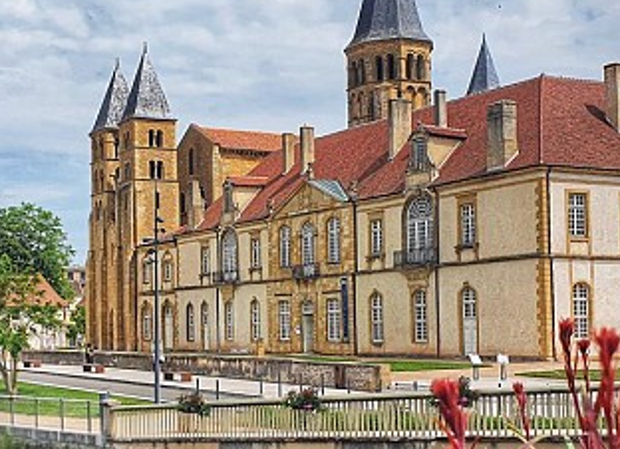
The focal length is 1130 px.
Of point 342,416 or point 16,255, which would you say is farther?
point 16,255

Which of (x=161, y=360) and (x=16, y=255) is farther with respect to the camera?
(x=16, y=255)

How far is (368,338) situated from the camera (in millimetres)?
43269

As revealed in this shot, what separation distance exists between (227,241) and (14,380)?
21.2 m

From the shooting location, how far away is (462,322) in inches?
1520

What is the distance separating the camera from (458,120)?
42925mm

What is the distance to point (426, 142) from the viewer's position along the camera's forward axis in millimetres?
40193

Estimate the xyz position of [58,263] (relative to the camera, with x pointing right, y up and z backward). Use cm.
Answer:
(-1434, -221, -6377)

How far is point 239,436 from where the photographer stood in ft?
68.7

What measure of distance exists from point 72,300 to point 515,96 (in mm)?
43754

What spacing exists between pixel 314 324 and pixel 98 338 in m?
23.0

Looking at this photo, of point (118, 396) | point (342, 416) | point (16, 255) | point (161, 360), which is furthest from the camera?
point (16, 255)

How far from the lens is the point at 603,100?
3971 cm

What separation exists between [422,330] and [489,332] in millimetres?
3733

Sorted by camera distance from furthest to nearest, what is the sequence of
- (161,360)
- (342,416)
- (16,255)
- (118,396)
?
(16,255)
(161,360)
(118,396)
(342,416)

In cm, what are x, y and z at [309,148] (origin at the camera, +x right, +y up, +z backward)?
(-7, 346, -5174)

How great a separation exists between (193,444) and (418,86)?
157ft

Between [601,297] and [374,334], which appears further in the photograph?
[374,334]

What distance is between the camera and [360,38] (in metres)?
67.3

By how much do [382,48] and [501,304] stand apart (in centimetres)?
3231

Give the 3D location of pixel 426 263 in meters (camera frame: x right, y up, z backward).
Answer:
(3.98, -1.34, -39.64)

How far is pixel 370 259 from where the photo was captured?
43.0 m

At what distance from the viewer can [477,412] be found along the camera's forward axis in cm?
1684
